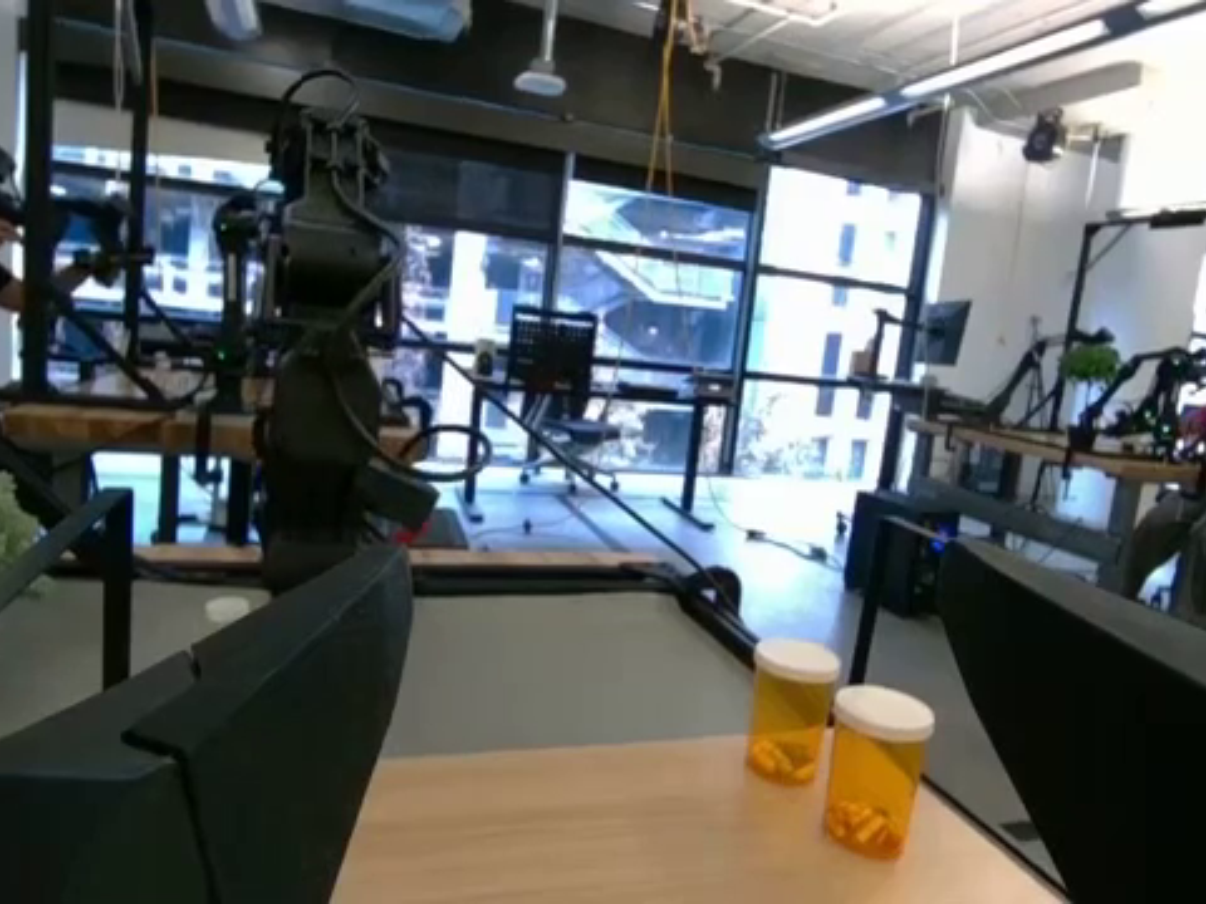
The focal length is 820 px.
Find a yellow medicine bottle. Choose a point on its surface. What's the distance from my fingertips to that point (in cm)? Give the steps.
Where the fingertips would meet: at (700, 590), depth ≈ 10.9 cm
Yellow medicine bottle: at (800, 666), depth ≈ 42.7 cm
Ahead = object depth − fingertip depth = 42.7 − 10.9 = 31.8 cm
Right of the fingertips ≈ 8.3 cm
Down from the fingertips ≈ 9.4 cm
Total distance = √(ahead² + right² + down²) = √(31.8² + 8.3² + 9.4²) = 34.2 cm
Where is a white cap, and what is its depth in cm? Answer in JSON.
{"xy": [883, 714], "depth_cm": 38.7}
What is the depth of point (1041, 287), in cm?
435.4
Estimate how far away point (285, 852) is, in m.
0.07
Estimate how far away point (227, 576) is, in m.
0.71
